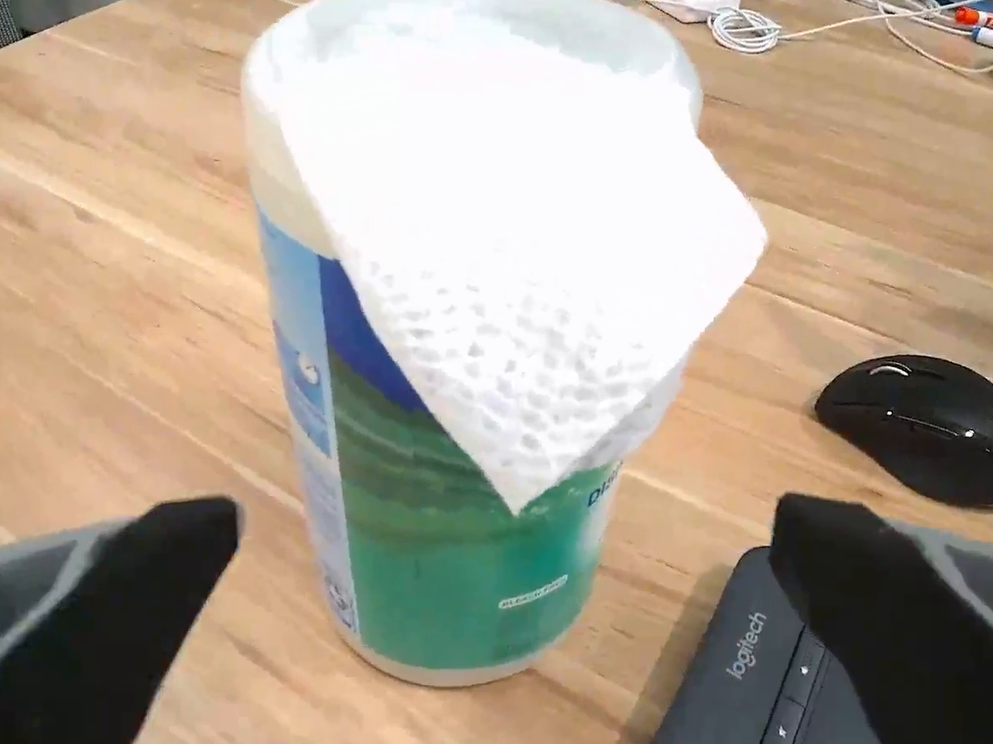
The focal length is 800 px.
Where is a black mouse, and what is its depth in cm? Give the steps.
Location: (935, 424)
Edge pixels: (900, 480), (978, 374)
Span in pixels = √((978 − 900)² + (480 − 374)²) = 132 px
True span ≈ 6.3 cm
Distance from the camera = focal length × true span ÷ span in pixels = 800 × 6.3 ÷ 132 = 38.2 cm
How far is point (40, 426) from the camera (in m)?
0.355
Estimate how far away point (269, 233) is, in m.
0.179
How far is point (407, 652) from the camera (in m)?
0.260
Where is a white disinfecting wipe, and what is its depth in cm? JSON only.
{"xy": [537, 229], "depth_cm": 15.0}
